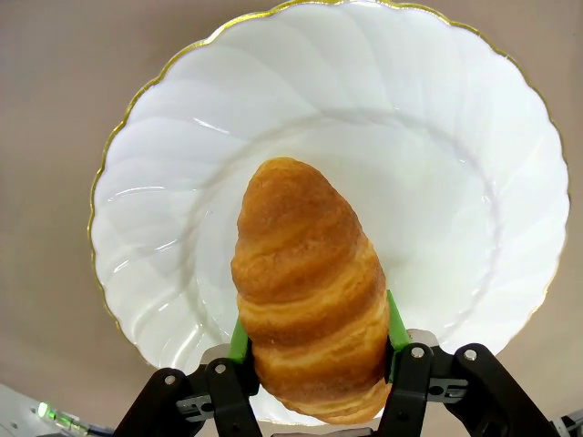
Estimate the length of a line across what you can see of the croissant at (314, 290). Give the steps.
Actual span ≈ 5.4 cm
Opposite edges: (237, 303), (385, 280)
Apparent span = √((385 - 237)² + (303 - 280)²) = 150 px
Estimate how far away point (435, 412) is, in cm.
22.8
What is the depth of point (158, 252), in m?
0.127
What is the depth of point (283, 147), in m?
0.111
